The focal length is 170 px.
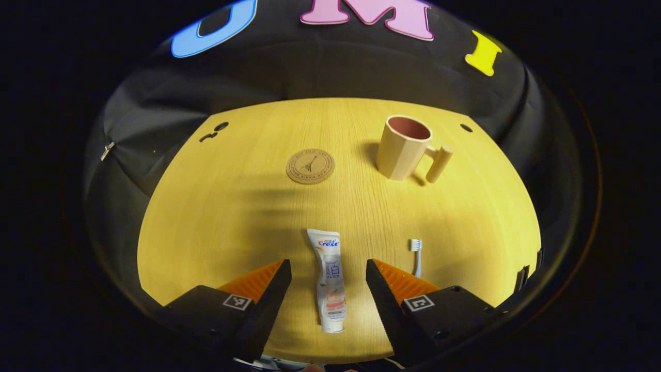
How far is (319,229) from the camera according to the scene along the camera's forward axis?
238mm

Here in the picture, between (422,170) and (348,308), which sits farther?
(422,170)

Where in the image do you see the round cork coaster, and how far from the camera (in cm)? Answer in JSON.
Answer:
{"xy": [310, 165], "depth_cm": 30.7}

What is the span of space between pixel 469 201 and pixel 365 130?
31.4cm

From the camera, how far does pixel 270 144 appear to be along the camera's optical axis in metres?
0.35

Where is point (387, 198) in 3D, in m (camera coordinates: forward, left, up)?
(0.268, -0.097, -0.019)

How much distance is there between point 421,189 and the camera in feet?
0.91

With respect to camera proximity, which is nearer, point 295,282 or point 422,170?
point 295,282

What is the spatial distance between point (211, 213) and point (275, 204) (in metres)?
0.13

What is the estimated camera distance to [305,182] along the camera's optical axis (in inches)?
11.14

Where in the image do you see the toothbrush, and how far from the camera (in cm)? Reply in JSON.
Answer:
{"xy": [418, 264], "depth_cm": 19.3}

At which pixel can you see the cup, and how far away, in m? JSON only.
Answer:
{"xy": [404, 146], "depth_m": 0.224}

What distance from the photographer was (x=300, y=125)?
1.295ft

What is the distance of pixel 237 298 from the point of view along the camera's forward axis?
6.4 cm

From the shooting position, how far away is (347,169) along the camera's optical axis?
307mm

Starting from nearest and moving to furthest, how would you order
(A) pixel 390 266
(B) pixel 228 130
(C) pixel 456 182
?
1. (A) pixel 390 266
2. (C) pixel 456 182
3. (B) pixel 228 130

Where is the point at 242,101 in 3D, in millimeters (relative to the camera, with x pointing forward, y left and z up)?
(444, 304, 344)

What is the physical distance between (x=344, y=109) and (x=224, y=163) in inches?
14.87

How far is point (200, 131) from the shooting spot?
403mm

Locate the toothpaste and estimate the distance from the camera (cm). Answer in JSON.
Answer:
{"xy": [330, 279], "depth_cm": 17.3}

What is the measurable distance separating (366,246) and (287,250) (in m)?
0.12

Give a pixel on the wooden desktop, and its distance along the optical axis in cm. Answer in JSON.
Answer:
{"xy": [217, 217], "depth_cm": 24.2}
